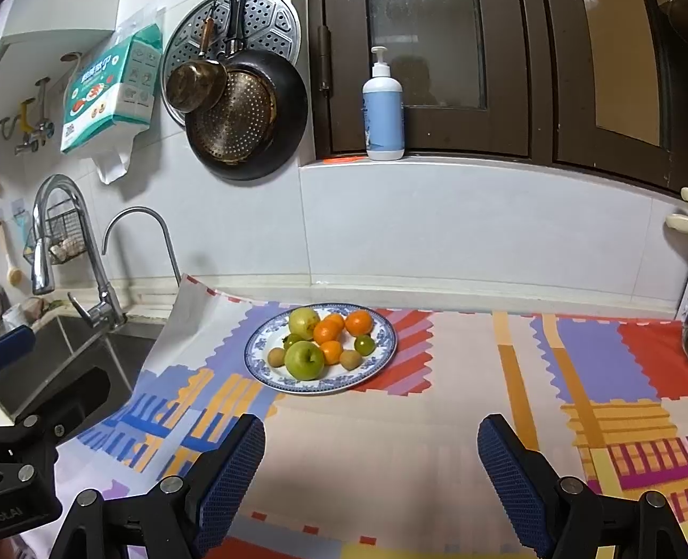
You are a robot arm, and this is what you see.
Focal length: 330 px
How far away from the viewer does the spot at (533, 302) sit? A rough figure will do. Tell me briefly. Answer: I'd say 47 cm.
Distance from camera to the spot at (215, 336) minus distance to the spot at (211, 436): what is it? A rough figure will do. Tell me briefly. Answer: 21 cm, approximately.
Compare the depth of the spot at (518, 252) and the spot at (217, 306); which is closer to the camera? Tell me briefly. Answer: The spot at (518, 252) sits closer.
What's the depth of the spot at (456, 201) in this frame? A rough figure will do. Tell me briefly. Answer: Looks like 46 cm.
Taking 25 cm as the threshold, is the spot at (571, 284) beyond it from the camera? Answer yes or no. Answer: Yes
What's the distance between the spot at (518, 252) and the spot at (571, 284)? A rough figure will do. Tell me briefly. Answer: Best guess: 11 cm.
